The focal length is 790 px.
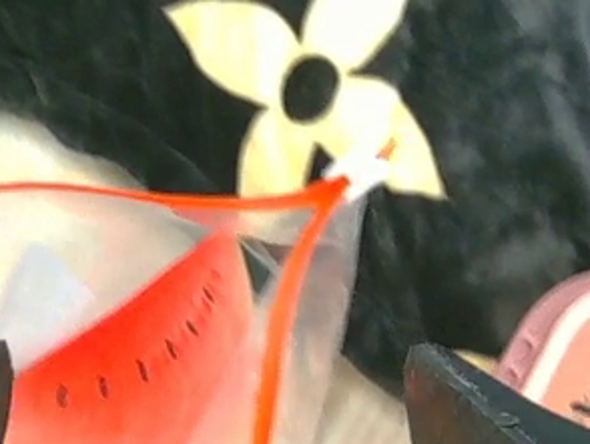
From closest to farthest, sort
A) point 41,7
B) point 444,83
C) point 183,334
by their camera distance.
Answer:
point 183,334, point 444,83, point 41,7

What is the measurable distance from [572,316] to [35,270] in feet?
0.666

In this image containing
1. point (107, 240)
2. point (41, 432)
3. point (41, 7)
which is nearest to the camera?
point (41, 432)

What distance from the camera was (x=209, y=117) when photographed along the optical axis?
0.409 metres

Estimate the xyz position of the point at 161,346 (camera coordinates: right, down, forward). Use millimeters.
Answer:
(-50, 46, 287)

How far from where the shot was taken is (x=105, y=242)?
491mm

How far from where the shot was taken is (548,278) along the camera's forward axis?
15.58 inches

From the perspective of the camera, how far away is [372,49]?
38.3 cm

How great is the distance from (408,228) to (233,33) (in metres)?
0.128

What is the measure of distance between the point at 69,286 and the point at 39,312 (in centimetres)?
1.6

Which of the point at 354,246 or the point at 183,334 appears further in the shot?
the point at 354,246

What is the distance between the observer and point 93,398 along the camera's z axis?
0.253 metres

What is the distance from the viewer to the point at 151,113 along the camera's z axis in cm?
42.8

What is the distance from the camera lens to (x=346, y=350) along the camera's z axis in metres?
0.433

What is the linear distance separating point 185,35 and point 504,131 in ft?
0.536

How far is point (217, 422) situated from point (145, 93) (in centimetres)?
19.2

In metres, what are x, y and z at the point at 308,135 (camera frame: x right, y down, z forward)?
(0.006, -0.042, 0.390)

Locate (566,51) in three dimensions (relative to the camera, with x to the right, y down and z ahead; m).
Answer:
(0.131, -0.082, 0.395)

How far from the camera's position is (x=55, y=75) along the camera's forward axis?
0.446m

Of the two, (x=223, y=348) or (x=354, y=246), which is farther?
(x=354, y=246)

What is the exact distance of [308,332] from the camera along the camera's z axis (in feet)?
1.443

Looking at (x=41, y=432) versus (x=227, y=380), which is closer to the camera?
(x=41, y=432)

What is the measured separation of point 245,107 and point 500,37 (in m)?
0.127
